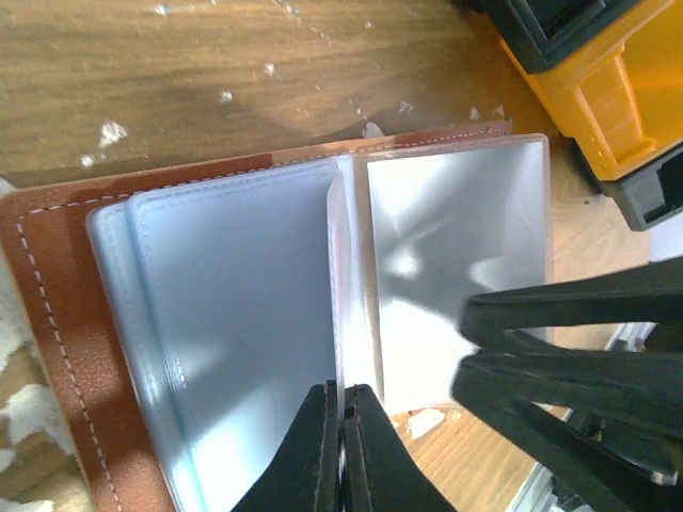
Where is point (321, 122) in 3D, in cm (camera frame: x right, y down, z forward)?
(-0.5, -4.0, 12.0)

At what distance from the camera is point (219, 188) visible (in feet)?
0.30

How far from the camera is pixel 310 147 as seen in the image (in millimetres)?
118

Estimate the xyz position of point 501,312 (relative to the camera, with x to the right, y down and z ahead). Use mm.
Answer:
(46, 15, 120)

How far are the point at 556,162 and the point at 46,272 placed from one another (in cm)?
26.8

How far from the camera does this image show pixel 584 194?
306mm

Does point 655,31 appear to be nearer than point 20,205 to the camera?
No

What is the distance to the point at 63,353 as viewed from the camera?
81 millimetres

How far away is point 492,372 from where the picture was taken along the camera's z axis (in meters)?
0.10

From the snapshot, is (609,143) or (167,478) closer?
(167,478)

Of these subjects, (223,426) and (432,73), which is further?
(432,73)

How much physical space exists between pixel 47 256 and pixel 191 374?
3.8 cm

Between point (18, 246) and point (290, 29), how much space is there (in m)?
0.08

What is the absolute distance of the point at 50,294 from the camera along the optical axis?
0.254 ft

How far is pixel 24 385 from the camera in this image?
77 mm

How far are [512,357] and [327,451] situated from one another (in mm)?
57

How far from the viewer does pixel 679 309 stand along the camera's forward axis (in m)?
0.11
